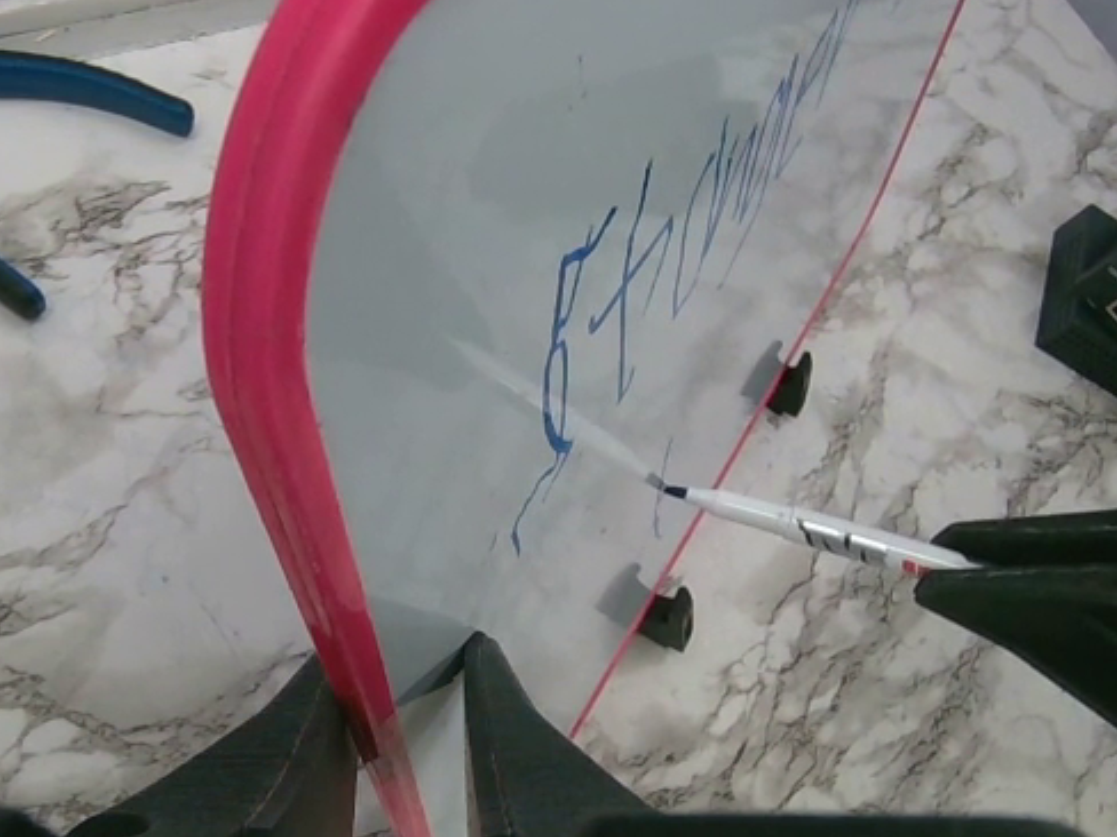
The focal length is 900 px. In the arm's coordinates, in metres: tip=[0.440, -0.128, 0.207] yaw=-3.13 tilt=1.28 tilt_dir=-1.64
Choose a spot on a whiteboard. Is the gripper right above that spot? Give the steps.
Whiteboard: pixel (593, 193)
Where the gripper would land: (411, 659)
Offset right in the image ≈ 0.005 m
Offset up in the image ≈ 0.039 m
Image right, in the arm's axes = (cos(yaw), sin(yaw)) = (cos(-3.13), sin(-3.13)) = (-1.000, -0.012)
Image up, in the arm's axes = (-sin(yaw), cos(yaw)) = (0.012, -1.000)
Move = offset right * image right + offset up * image up = 0.005 * (-1.000, -0.012) + 0.039 * (0.012, -1.000) = (-0.005, -0.039) m
New position = tip + move = (0.440, -0.128) + (-0.005, -0.039) = (0.435, -0.167) m
Length of the move = sqrt((-0.005)^2 + (-0.039)^2) = 0.039 m
Lined up (within 0.02 m)? 0.039 >= 0.02, so no
